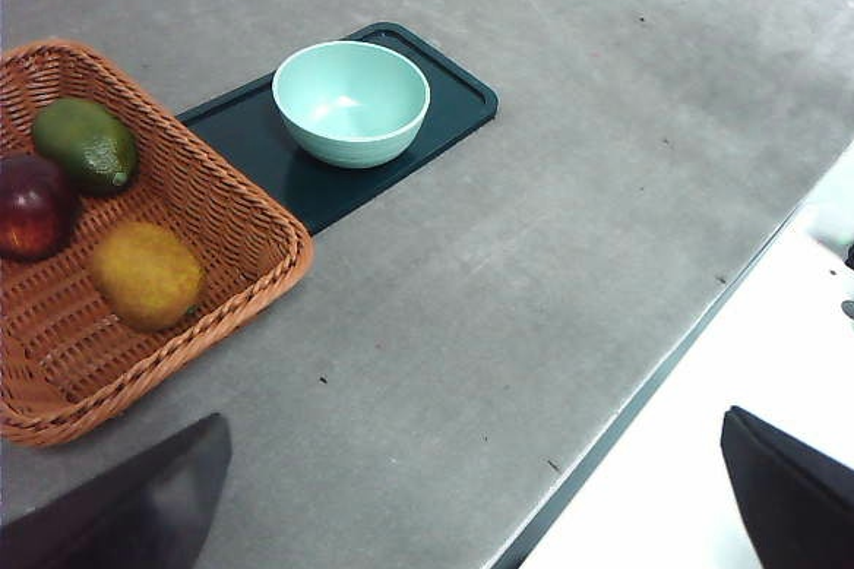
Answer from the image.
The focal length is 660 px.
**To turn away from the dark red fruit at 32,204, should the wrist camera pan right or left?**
right

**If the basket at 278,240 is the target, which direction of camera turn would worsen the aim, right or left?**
right

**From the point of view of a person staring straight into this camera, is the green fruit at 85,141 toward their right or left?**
right

